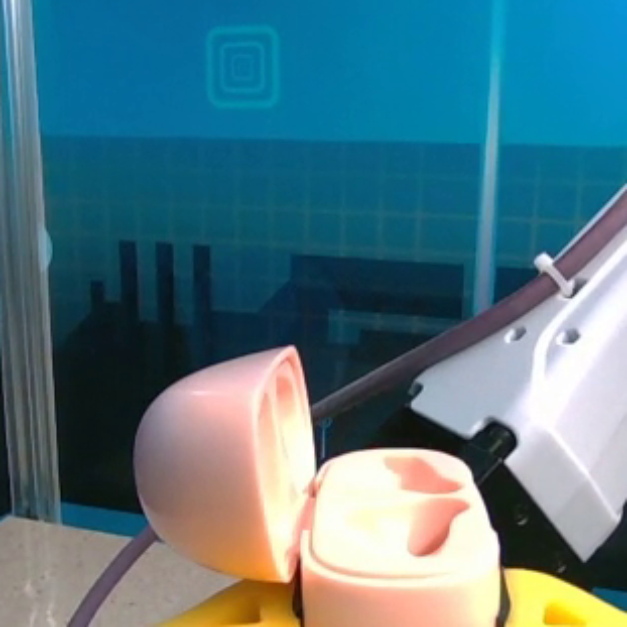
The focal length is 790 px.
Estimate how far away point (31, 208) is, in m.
0.830
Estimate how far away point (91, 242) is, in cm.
83.5
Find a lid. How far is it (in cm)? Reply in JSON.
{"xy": [224, 458], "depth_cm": 7.5}
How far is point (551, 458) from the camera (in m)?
0.209
